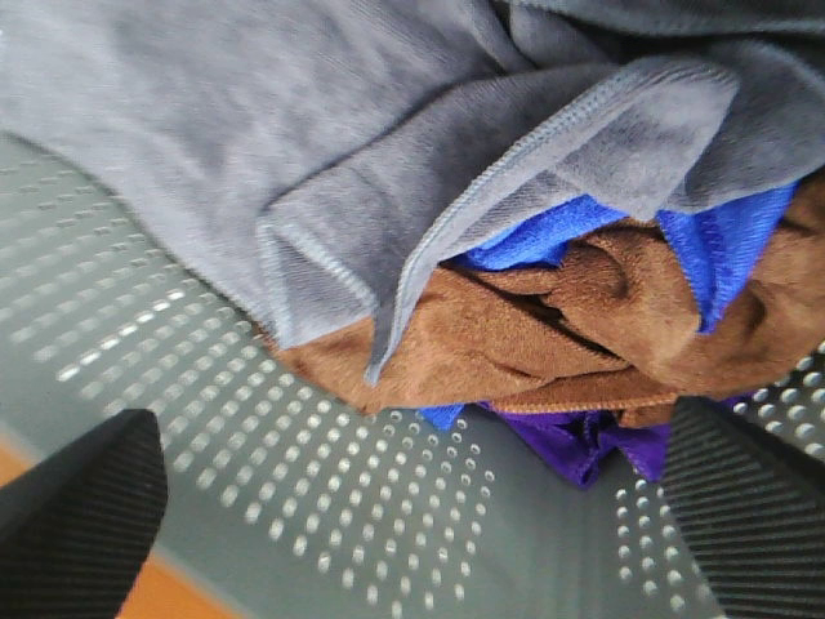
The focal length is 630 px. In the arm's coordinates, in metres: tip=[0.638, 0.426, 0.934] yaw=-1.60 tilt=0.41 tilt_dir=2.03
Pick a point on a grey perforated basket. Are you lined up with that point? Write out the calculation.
Grey perforated basket: pixel (322, 516)
Where the gripper would land: (536, 197)
Gap right in the picture ≈ -0.056 m
Gap up in the picture ≈ -0.123 m
Picture right, in the arm's axes = (cos(yaw), sin(yaw)) = (cos(-1.60), sin(-1.60)) = (-0.029, -1.000)
Picture up, in the arm's axes = (-sin(yaw), cos(yaw)) = (1.000, -0.029)
Move = gap right × picture right + gap up × picture up = -0.056 × (-0.029, -1.000) + (-0.123) × (1.000, -0.029) = (-0.121, 0.060) m
Goal = tip + move = (0.638, 0.426) + (-0.121, 0.060) = (0.517, 0.486) m
Length of the move = √((-0.121)² + 0.060²) = 0.135 m
Lined up (within 0.02 m)? 0.135 ≥ 0.02, so no
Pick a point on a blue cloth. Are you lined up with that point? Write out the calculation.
Blue cloth: pixel (722, 246)
Where the gripper would land: (536, 197)
Gap right in the picture ≈ 0.062 m
Gap up in the picture ≈ -0.008 m
Picture right, in the arm's axes = (cos(yaw), sin(yaw)) = (cos(-1.60), sin(-1.60)) = (-0.029, -1.000)
Picture up, in the arm's axes = (-sin(yaw), cos(yaw)) = (1.000, -0.029)
Move = gap right × picture right + gap up × picture up = 0.062 × (-0.029, -1.000) + (-0.008) × (1.000, -0.029) = (-0.010, -0.062) m
Goal = tip + move = (0.638, 0.426) + (-0.010, -0.062) = (0.628, 0.364) m
Length of the move = √((-0.010)² + (-0.062)²) = 0.063 m
Lined up (within 0.02 m)? 0.063 ≥ 0.02, so no
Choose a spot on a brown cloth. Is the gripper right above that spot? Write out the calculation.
Brown cloth: pixel (516, 337)
Where the gripper would land: (536, 197)
Gap right in the picture ≈ -0.002 m
Gap up in the picture ≈ -0.071 m
Picture right, in the arm's axes = (cos(yaw), sin(yaw)) = (cos(-1.60), sin(-1.60)) = (-0.029, -1.000)
Picture up, in the arm's axes = (-sin(yaw), cos(yaw)) = (1.000, -0.029)
Move = gap right × picture right + gap up × picture up = -0.002 × (-0.029, -1.000) + (-0.071) × (1.000, -0.029) = (-0.071, 0.004) m
Goal = tip + move = (0.638, 0.426) + (-0.071, 0.004) = (0.567, 0.430) m
Length of the move = √((-0.071)² + 0.004²) = 0.071 m
Lined up (within 0.02 m)? 0.071 ≥ 0.02, so no
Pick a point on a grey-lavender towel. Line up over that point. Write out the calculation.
Grey-lavender towel: pixel (322, 129)
Where the gripper would land: (536, 197)
Gap right in the picture ≈ -0.088 m
Gap up in the picture ≈ 0.008 m
Picture right, in the arm's axes = (cos(yaw), sin(yaw)) = (cos(-1.60), sin(-1.60)) = (-0.029, -1.000)
Picture up, in the arm's axes = (-sin(yaw), cos(yaw)) = (1.000, -0.029)
Move = gap right × picture right + gap up × picture up = -0.088 × (-0.029, -1.000) + 0.008 × (1.000, -0.029) = (0.011, 0.088) m
Goal = tip + move = (0.638, 0.426) + (0.011, 0.088) = (0.649, 0.514) m
Length of the move = √(0.011² + 0.088²) = 0.089 m
Lined up already (within 0.02 m)? 0.089 ≥ 0.02, so no
